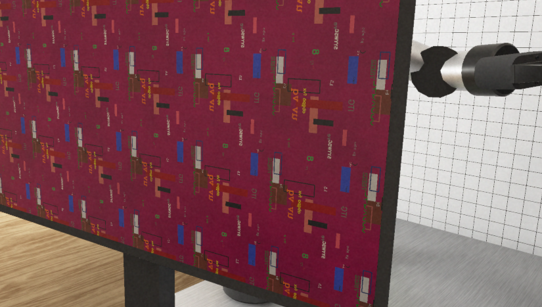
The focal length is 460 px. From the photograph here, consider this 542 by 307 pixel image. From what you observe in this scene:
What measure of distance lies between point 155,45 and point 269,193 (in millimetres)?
181

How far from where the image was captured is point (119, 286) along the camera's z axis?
3.412ft

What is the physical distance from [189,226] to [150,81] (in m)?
0.15

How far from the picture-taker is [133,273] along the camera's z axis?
0.52 meters

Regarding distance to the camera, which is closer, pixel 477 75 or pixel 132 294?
pixel 132 294

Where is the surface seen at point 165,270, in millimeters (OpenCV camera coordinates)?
(-117, 130, 512)

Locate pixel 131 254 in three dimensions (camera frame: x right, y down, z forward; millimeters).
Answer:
(-154, 111, 507)

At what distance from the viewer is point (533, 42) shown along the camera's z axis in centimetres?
89.7

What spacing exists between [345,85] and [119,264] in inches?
33.16

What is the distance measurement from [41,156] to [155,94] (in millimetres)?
209

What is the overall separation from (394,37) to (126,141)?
11.54 inches

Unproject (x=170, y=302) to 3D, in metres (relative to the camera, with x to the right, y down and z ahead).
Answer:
(-0.115, 0.169, 0.526)

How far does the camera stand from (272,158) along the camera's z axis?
1.291 feet

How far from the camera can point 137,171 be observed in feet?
1.58

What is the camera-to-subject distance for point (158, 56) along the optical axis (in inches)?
17.36

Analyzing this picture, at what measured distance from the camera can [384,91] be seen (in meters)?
0.34

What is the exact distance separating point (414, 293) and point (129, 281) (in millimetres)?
462

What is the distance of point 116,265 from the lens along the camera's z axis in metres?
1.03

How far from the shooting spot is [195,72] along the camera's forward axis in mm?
421

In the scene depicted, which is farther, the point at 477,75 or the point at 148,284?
the point at 477,75
